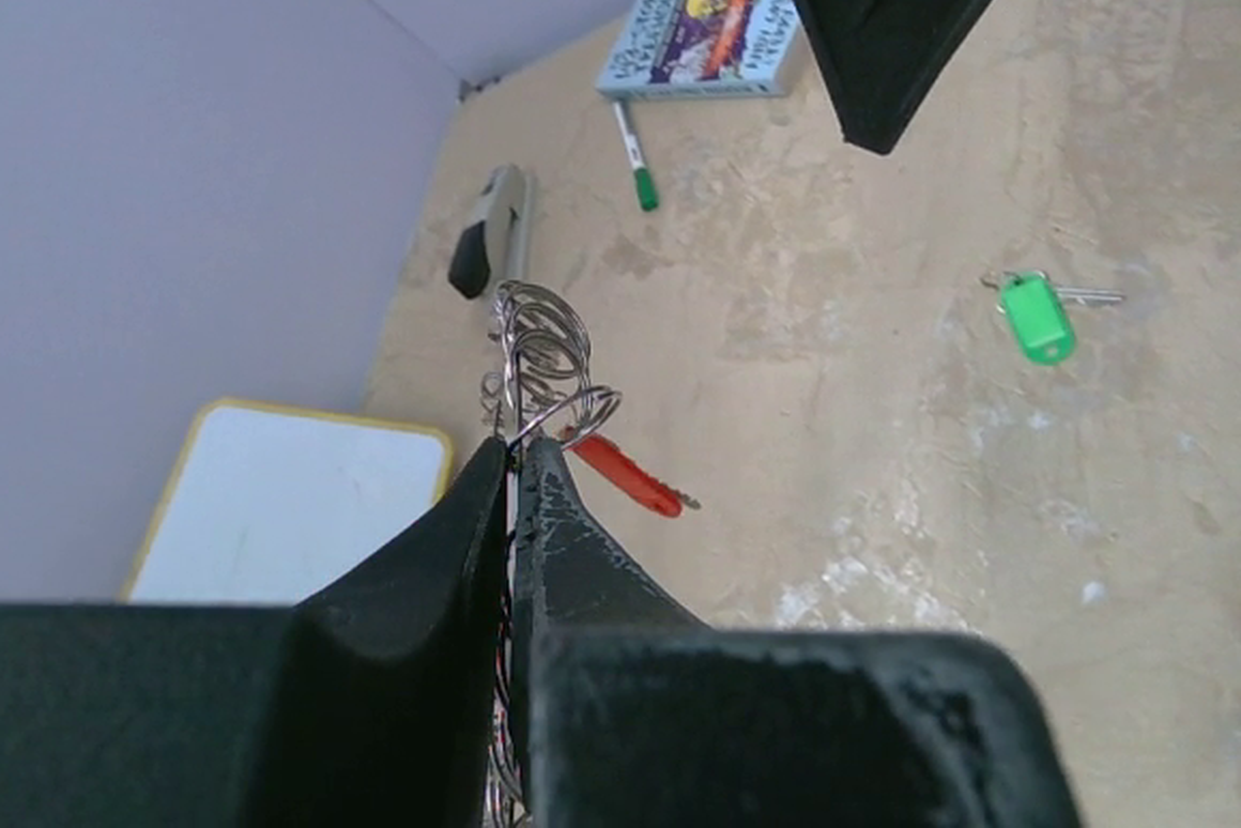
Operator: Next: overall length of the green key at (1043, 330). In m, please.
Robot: 0.046
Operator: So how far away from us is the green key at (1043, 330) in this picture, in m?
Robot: 0.385
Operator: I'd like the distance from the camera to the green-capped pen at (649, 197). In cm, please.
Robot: 62.4
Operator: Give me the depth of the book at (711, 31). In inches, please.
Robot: 25.4
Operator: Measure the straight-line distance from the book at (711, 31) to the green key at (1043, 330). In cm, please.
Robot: 36.4
